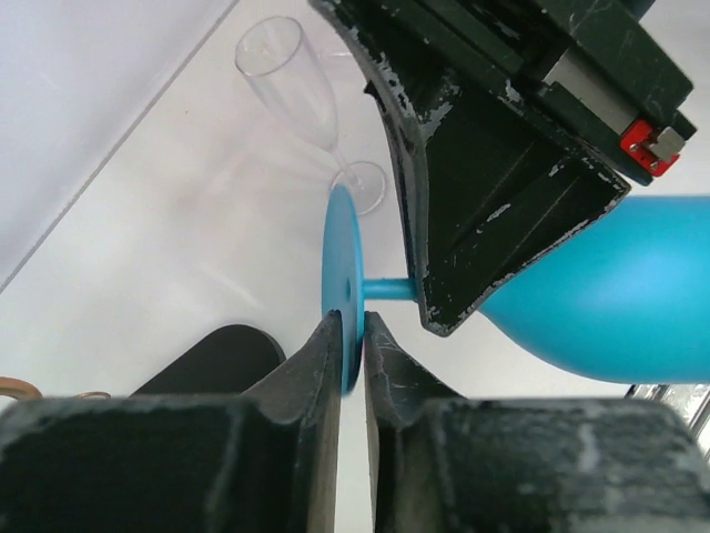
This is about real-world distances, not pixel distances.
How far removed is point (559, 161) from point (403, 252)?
32.6 centimetres

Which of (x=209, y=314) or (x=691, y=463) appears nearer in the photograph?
(x=691, y=463)

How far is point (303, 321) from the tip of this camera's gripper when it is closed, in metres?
0.31

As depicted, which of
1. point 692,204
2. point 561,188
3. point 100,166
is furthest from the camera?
point 100,166

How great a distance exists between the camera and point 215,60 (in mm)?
644

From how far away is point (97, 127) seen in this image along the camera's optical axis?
63.9 centimetres

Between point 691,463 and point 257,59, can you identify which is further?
point 257,59

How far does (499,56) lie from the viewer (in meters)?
0.10

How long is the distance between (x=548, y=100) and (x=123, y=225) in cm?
61.2

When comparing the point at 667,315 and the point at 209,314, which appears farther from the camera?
the point at 209,314

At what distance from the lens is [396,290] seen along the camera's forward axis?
15.4cm

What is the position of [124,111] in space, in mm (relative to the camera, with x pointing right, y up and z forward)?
(-358, 238, 655)

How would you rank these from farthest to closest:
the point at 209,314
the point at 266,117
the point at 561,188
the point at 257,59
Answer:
the point at 266,117 > the point at 209,314 > the point at 257,59 > the point at 561,188

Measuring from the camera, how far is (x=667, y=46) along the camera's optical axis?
1.402ft

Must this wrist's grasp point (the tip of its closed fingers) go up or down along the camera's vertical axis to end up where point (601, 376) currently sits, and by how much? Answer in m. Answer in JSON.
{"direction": "down", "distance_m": 0.022}

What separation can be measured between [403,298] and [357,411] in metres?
0.28

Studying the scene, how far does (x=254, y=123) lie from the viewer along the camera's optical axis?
574mm

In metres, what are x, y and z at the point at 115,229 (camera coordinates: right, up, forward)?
(-0.335, 0.052, 0.592)

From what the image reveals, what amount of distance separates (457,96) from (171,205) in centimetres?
54.1

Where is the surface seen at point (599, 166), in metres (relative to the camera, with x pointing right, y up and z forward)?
(0.065, 0.027, 0.115)

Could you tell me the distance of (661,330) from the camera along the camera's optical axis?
0.469 feet

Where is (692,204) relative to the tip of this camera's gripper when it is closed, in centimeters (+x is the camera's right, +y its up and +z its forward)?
(12.3, 4.1, 0.5)

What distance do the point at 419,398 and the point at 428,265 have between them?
7.1 centimetres

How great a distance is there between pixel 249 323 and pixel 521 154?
1.320ft

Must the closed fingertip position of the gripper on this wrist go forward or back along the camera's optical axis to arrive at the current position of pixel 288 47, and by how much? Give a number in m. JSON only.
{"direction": "forward", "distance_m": 0.162}

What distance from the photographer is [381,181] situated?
48.1 centimetres

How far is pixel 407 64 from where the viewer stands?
0.10 m
